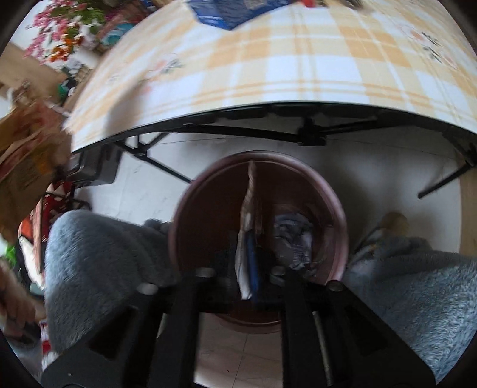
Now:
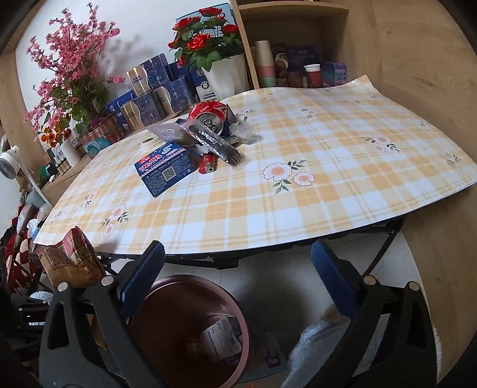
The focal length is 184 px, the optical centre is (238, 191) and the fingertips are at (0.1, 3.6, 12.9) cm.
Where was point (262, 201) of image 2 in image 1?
[421, 60]
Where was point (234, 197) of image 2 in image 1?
[381, 40]
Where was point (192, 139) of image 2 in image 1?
out of view
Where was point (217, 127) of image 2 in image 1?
out of view
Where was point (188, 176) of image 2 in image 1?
[284, 8]
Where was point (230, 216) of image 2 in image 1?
[391, 61]
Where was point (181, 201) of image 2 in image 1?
[288, 30]
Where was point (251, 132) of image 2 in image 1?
out of view
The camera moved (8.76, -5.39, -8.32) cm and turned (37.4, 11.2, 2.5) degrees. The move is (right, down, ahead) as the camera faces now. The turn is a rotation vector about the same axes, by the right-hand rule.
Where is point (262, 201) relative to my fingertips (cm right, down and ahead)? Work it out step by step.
In image 1: (421, 60)
Lens distortion: too large to triangulate
Estimated depth ≈ 20.8 cm
Right of the camera = (x - centre x) · depth / focal length = (262 - 238) · 20.8 / 184 = 2.7 cm
Down from the camera = (y - centre y) · depth / focal length = (201 - 191) · 20.8 / 184 = 1.1 cm
From the fingertips = (right, down, depth) - fingertips = (2.7, 1.1, 20.8) - (0.1, 3.6, 12.9) = (2.6, -2.5, 7.9) cm
Between the fingers? no
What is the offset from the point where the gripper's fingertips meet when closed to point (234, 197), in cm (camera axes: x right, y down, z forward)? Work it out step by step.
In image 1: (381, 40)
Lens distortion: too large to triangulate
Estimated depth ≈ 22.4 cm
Right of the camera = (x - centre x) · depth / focal length = (234 - 238) · 22.4 / 184 = -0.5 cm
Down from the camera = (y - centre y) · depth / focal length = (197 - 191) · 22.4 / 184 = 0.7 cm
From the fingertips = (right, down, depth) - fingertips = (-0.5, 0.7, 22.4) - (0.1, 3.6, 12.9) = (-0.6, -2.9, 9.5) cm
Between the fingers? no
